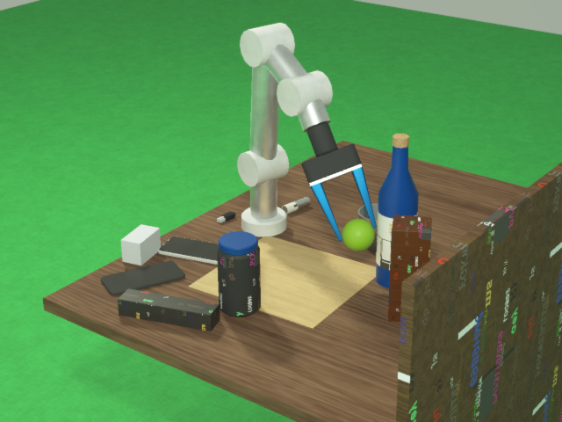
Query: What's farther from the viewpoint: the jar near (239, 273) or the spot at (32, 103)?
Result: the spot at (32, 103)
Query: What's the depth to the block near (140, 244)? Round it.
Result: about 2.1 metres
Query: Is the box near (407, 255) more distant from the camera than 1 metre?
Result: yep
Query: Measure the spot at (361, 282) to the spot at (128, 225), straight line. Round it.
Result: about 2.1 metres
